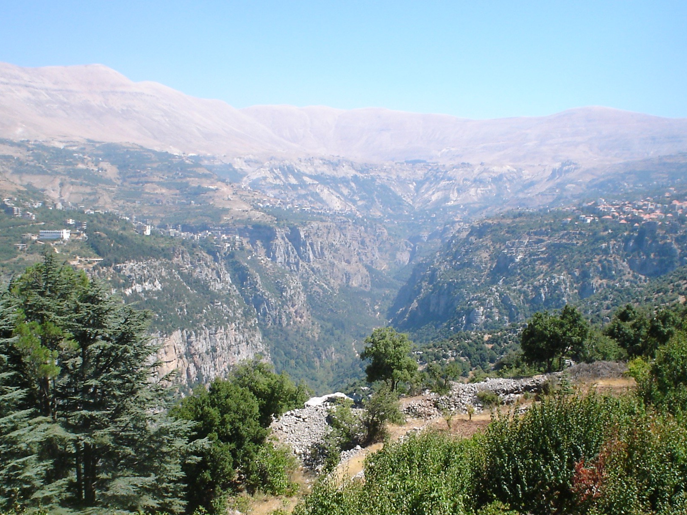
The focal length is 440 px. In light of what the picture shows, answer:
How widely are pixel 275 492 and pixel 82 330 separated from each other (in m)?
10.9

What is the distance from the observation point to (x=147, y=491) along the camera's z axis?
59.5 feet

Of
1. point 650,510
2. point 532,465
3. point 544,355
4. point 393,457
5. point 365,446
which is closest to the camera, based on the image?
point 650,510

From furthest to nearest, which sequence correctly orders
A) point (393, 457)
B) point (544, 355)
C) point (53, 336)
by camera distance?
1. point (544, 355)
2. point (53, 336)
3. point (393, 457)

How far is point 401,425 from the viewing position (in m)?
25.0

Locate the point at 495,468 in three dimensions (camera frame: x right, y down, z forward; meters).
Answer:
(3.82, 5.34, 11.37)

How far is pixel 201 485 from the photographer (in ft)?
66.6

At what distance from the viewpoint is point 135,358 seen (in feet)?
60.6

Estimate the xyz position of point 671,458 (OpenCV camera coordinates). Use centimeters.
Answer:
(697, 428, 972)

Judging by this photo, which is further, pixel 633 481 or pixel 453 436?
pixel 453 436

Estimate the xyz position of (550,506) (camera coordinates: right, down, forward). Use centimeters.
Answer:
(467, 563, 1021)

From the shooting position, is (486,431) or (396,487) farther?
(486,431)

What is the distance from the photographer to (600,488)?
932 centimetres

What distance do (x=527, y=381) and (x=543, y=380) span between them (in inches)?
78.0

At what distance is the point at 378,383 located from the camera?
3685cm

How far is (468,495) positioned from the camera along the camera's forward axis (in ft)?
34.4

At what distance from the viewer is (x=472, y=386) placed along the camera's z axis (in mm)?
31352

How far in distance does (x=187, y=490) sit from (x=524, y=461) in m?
16.7

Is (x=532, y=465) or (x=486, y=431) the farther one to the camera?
(x=486, y=431)

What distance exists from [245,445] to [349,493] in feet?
36.7

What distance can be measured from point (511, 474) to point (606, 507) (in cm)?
227

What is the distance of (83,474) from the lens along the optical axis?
1837 cm

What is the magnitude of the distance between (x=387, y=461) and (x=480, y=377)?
36280mm
